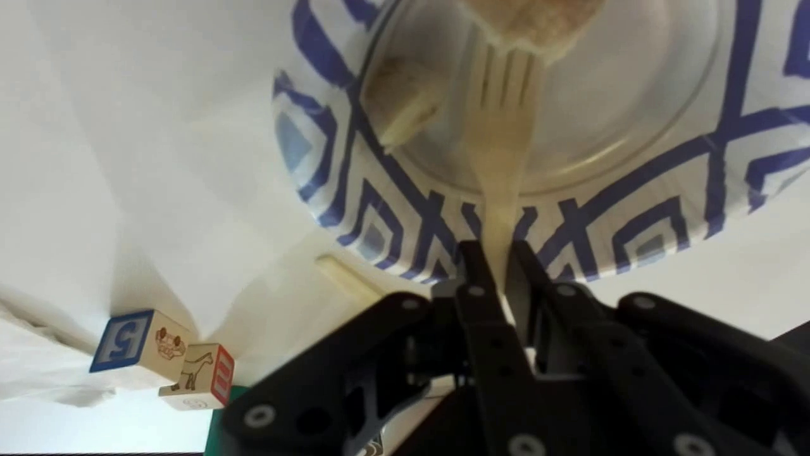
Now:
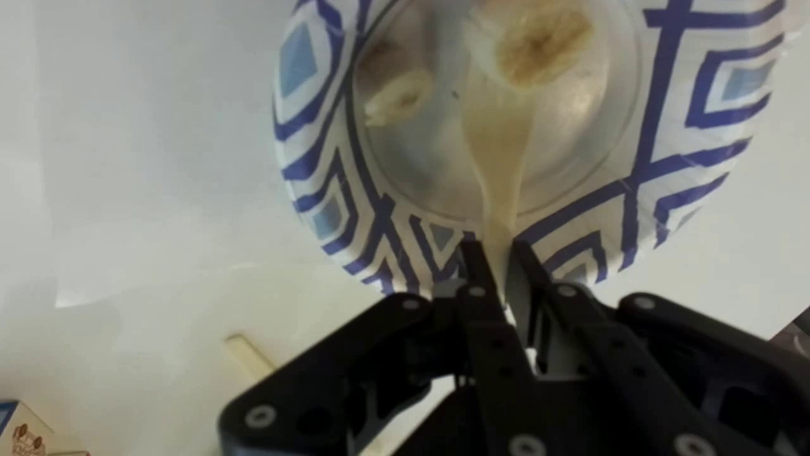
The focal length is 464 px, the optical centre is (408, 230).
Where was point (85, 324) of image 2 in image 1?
[188, 251]
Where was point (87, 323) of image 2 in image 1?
[189, 250]
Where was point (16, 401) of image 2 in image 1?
[152, 310]
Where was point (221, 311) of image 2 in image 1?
[307, 236]
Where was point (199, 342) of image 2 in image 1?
[291, 262]
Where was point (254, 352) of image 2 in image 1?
[344, 269]
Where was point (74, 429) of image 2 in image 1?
[204, 328]
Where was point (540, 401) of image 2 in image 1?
on the gripper
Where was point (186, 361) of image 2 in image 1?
[283, 277]
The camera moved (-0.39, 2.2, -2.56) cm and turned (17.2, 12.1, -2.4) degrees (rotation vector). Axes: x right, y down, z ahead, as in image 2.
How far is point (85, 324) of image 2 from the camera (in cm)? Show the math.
In image 1: (188, 251)
Lens distortion: small
Without the rotation = (188, 251) rotated by (-17.2, -12.1, 2.4) degrees = (28, 398)
Disparity in y = 398 - 324 = 74 px
Pixels from centre = 398 - 230 = 168 px
Depth = (focal length * move down - pixels from centre * move ahead) / disparity = (464 * 2.2 - 168 * (-2.56)) / 74 = (1020.8 - (-430.08)) / 74 = 1450.88 / 74 = 19.6 cm
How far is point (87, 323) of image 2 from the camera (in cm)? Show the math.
In image 1: (189, 250)
Lens distortion: small
Without the rotation = (189, 250) rotated by (-17.2, -12.1, 2.4) degrees = (29, 396)
Disparity in y = 396 - 323 = 73 px
Pixels from centre = 396 - 230 = 166 px
Depth = (focal length * move down - pixels from centre * move ahead) / disparity = (464 * 2.2 - 166 * (-2.56)) / 73 = (1020.8 - (-424.96)) / 73 = 1445.76 / 73 = 19.8 cm
